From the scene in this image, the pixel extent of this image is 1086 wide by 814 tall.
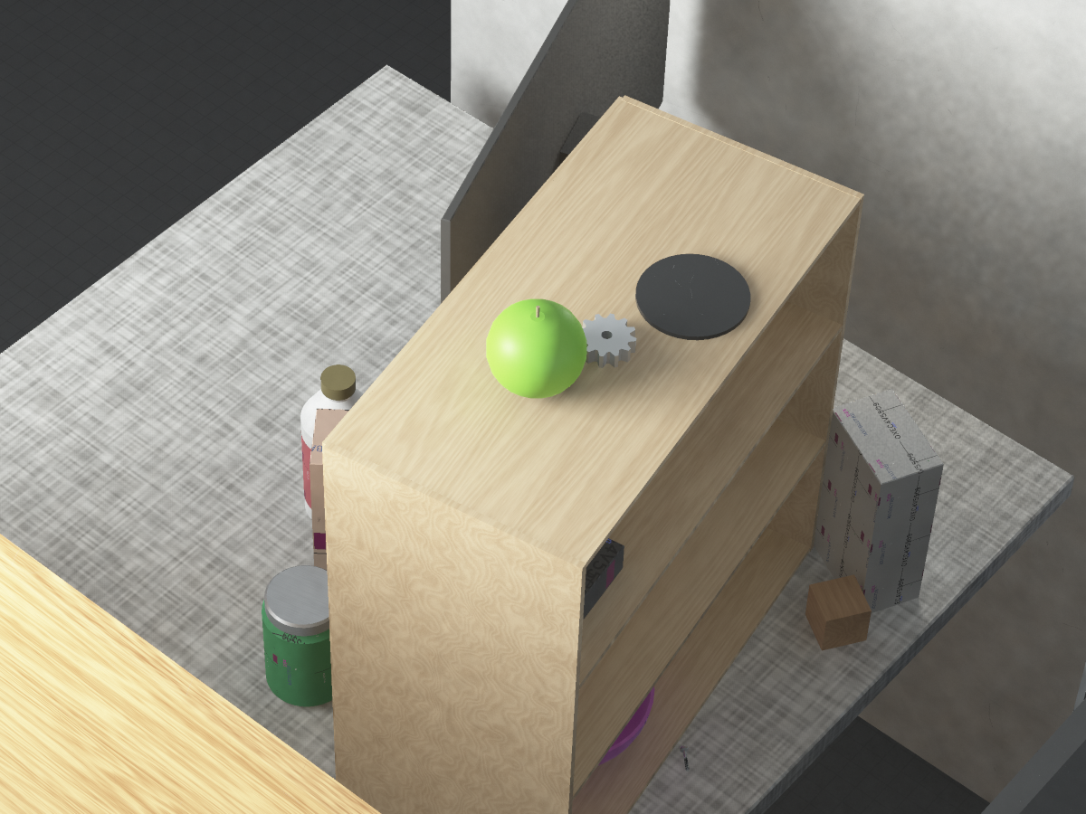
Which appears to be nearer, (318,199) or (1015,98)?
(1015,98)

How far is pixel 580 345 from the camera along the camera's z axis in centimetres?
223.8

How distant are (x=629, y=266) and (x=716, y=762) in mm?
471

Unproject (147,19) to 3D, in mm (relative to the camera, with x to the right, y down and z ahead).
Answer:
(-545, -534, 4249)

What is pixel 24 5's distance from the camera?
13.980ft

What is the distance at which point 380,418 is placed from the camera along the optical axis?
225.2 cm

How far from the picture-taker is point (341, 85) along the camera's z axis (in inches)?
164.16

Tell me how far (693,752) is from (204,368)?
2.019ft

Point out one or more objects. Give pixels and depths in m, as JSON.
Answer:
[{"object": "jar", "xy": [298, 636], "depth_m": 2.544}, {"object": "coaster", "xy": [692, 297], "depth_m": 2.337}]

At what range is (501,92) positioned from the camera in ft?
10.674

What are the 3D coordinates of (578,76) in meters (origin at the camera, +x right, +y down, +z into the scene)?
(0.031, -0.285, 2.666)

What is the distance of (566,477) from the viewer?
7.281 feet

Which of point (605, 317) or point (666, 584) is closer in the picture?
point (605, 317)

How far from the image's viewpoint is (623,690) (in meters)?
2.450

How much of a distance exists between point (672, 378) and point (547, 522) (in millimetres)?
168

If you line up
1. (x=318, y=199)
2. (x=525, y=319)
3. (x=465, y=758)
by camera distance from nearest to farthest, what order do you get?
1. (x=525, y=319)
2. (x=465, y=758)
3. (x=318, y=199)

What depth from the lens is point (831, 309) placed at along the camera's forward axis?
2521 mm

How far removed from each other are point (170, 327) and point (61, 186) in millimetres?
1173
